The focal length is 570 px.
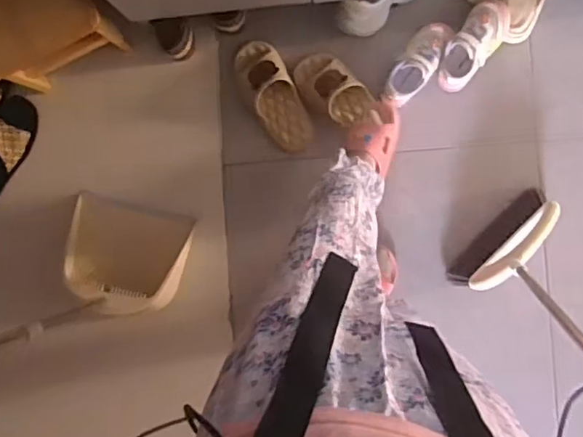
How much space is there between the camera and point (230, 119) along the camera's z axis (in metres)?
1.236

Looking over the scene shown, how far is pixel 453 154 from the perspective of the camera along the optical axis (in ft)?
4.051

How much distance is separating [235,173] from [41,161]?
44.9 cm

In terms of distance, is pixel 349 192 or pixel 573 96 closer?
pixel 349 192

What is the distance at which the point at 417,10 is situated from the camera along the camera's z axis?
1201 mm

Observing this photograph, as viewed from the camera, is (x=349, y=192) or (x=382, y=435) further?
(x=349, y=192)

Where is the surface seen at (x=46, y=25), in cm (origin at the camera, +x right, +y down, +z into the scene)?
(-44.3, -34.9, 99.0)

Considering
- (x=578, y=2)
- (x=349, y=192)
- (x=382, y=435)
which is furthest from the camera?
(x=578, y=2)

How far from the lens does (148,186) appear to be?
1.270 metres

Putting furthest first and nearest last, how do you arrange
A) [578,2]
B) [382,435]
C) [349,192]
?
[578,2] → [349,192] → [382,435]

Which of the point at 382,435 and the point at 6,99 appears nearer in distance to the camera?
the point at 382,435

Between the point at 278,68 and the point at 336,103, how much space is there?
14.3 cm

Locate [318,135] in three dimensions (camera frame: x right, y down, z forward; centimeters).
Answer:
(5.7, -17.9, 120.9)

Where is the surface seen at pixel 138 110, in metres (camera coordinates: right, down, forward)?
(-0.344, -0.242, 1.245)

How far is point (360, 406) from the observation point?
1.410 feet

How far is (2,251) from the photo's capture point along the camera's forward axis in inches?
51.00

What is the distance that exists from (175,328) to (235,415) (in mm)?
846

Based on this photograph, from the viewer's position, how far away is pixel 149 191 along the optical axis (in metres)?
1.270

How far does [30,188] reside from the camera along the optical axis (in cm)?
127.7

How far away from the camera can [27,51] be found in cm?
100.1

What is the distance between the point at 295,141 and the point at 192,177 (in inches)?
9.73

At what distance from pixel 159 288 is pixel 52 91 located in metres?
0.502

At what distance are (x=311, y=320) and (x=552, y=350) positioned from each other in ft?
2.896
